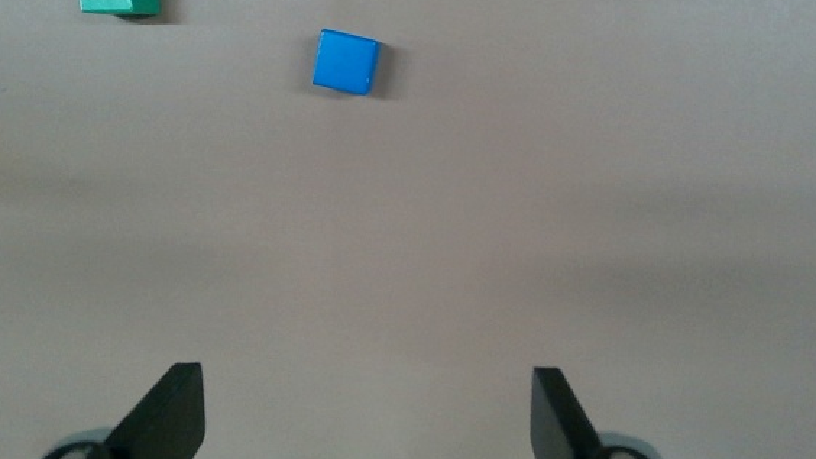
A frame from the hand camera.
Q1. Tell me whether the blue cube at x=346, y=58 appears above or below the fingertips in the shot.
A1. Above

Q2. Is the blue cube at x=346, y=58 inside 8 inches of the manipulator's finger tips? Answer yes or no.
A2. No

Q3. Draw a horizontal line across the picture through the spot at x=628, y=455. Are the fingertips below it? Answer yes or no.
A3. No

